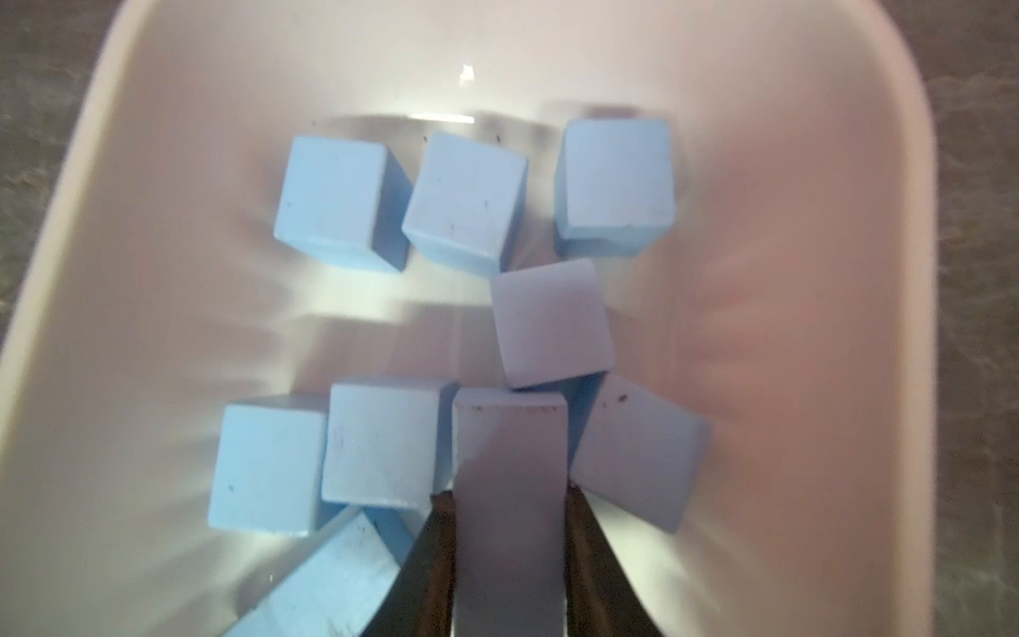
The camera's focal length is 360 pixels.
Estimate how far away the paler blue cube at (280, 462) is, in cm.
9.7
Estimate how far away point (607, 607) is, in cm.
6.0
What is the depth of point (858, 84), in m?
0.069
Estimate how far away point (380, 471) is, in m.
0.093
